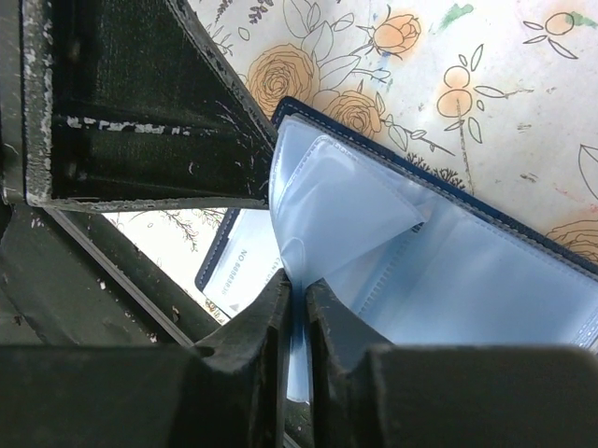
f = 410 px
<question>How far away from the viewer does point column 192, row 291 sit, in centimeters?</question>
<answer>21 centimeters</answer>
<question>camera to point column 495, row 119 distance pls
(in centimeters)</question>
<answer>15 centimeters</answer>
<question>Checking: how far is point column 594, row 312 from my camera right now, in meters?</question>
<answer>0.12 meters</answer>
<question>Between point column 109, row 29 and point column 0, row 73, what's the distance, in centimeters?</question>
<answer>3 centimeters</answer>
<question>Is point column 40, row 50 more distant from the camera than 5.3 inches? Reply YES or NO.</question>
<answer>NO</answer>
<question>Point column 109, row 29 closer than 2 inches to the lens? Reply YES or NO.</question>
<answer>NO</answer>
